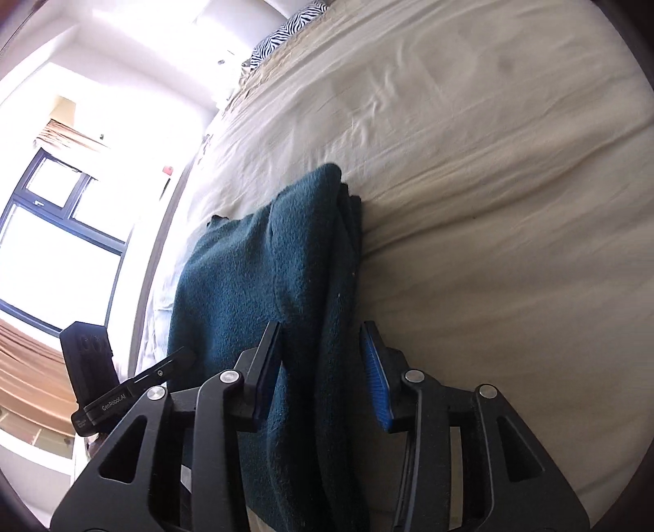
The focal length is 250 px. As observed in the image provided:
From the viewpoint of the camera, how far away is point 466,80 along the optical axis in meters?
0.170

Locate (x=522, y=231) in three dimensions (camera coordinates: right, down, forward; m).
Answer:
(0.121, -0.019, 0.115)

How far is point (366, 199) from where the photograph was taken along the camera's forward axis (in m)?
0.210

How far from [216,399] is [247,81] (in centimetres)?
148.4

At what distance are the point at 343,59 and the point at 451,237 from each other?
432 millimetres

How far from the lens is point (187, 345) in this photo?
224 mm

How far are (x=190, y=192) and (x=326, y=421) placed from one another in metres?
0.854

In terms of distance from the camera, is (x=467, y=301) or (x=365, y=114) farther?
(x=365, y=114)

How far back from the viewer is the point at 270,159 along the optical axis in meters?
0.390

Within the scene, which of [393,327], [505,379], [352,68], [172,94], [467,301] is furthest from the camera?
[172,94]

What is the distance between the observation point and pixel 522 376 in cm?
9.1

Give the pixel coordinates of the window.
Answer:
(61,245)

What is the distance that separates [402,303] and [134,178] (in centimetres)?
273.1

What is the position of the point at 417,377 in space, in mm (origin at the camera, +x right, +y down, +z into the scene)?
(33, 39, 76)

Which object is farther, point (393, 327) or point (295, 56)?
point (295, 56)

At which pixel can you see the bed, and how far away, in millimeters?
(490, 204), 134 millimeters

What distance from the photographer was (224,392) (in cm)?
6.8

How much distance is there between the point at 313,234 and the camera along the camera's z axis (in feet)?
0.551

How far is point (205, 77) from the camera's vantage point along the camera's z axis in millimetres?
1549
